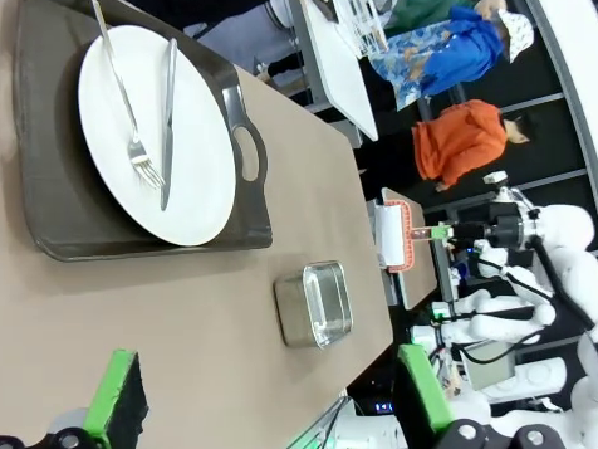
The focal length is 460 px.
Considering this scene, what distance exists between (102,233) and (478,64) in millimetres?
1977

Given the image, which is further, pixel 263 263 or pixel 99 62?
pixel 263 263

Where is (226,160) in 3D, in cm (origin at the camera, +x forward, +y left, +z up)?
(58.2, 9.3, 8.3)

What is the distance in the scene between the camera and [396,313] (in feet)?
6.842

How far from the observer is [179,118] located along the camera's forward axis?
1.684 ft

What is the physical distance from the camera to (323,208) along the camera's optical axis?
0.949 m

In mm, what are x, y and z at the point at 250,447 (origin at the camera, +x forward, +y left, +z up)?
(513, 56, -273)

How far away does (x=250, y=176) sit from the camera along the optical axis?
26.90 inches

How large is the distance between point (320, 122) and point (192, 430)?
2.666 feet

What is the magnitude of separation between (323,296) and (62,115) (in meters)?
0.517

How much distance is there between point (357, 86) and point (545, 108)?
10.812ft

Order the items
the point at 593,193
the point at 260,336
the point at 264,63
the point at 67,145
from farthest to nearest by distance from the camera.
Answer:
the point at 593,193 > the point at 264,63 > the point at 260,336 > the point at 67,145

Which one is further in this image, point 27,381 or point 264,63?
point 264,63

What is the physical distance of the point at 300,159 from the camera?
893 millimetres

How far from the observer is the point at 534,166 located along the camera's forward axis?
407.8cm

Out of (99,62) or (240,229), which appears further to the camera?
(240,229)

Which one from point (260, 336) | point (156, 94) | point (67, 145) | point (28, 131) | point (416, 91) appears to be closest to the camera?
point (28, 131)

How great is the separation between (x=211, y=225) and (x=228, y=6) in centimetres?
85.5

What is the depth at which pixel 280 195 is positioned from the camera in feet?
2.519

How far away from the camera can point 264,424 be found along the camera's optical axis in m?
0.555

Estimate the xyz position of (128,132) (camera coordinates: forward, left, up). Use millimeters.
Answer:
(430, 170, 93)

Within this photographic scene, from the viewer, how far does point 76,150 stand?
37.2 centimetres

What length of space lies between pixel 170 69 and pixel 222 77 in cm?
15.3
